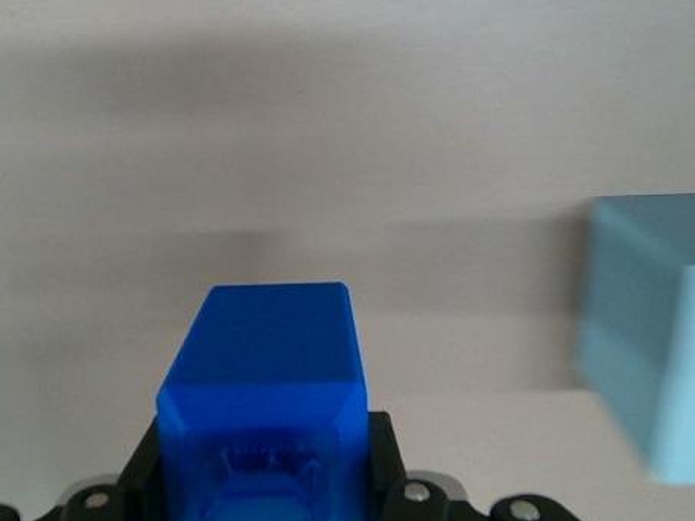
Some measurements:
Could you check which is nearer to the camera, pixel <341, 256> or pixel <313, 287>? -> Pixel <313, 287>.
How far is pixel <415, 22> from me, looking through this camera? -> ~24.1 cm.
Judging from the image, how far is pixel <370, 212> from pixel <63, 218>? -> ~14.3 cm.
Can you measure pixel <255, 60> to pixel <574, 98>? -> ~13.8 cm.
